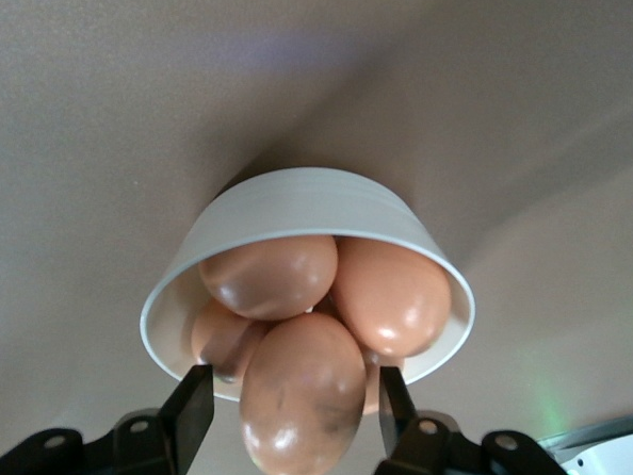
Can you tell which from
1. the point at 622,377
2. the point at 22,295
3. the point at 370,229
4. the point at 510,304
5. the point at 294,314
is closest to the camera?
the point at 370,229

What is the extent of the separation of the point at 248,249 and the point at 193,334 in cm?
5.5

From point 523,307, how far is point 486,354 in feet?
0.184

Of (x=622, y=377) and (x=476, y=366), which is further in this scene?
(x=622, y=377)

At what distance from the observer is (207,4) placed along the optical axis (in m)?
0.112

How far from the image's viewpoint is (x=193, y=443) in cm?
13.2

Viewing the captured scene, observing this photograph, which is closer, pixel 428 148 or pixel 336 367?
pixel 336 367

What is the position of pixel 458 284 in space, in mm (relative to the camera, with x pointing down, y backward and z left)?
(15, -133, -46)

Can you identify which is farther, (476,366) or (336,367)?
(476,366)

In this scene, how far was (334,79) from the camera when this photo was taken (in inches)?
5.06

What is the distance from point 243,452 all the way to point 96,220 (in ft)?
1.023

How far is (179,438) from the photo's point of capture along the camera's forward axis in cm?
12.0

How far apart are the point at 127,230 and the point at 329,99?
101mm

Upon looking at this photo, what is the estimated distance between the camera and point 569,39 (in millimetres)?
123

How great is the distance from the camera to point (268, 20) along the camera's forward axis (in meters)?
0.115

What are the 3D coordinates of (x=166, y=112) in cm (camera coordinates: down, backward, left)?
(-4.1, -13.4, 4.9)

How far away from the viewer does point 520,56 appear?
0.413 ft

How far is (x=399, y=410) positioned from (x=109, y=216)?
5.15 inches

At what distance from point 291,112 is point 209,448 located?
35.6 cm

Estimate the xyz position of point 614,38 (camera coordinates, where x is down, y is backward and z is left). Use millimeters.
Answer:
(-61, -123, -91)

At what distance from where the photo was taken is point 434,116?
5.52 inches

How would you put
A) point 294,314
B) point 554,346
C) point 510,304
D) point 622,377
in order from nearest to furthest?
point 294,314, point 510,304, point 554,346, point 622,377

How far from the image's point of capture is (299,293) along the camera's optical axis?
4.99 inches
